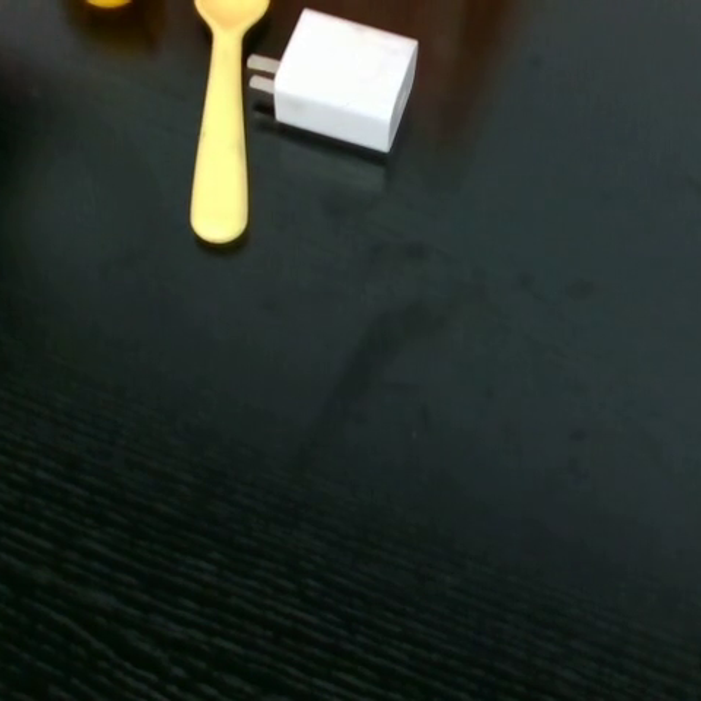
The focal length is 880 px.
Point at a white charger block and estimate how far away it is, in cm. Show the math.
Pixel: (345, 76)
Edges: (281, 62), (407, 99)
Size in the image = sqrt((407 - 281)^2 + (99 - 62)^2) = 131 px
Physical size ≈ 5.7 cm
Distance from the camera = focal length * physical size / size in the image = 880 * 5.7 / 131 = 38.3 cm
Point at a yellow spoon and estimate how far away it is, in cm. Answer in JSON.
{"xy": [221, 181], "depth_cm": 37.5}
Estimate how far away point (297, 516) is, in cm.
33.2
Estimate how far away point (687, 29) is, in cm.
46.8
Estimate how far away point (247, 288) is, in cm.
36.8
